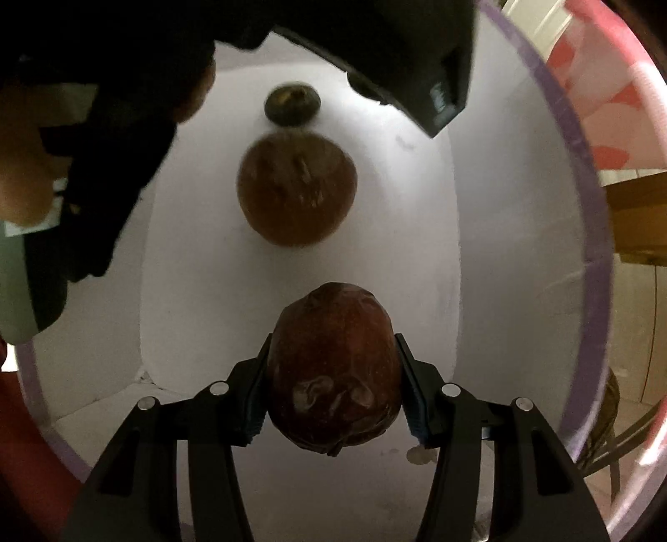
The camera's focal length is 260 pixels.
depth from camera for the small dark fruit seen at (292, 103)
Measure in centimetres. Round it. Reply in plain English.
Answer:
The z-distance from the camera to the small dark fruit seen at (292, 103) is 16 cm.
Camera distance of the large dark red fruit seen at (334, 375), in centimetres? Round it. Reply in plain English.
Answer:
Relative to the camera, the large dark red fruit seen at (334, 375) sits at a depth of 8 cm.
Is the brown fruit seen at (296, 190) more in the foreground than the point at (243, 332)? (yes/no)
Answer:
yes
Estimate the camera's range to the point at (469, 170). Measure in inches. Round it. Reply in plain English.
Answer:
The camera is separated from the point at (469, 170) by 6 in.
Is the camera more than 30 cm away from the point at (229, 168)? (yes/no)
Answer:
no
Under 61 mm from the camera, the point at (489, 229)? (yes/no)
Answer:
no
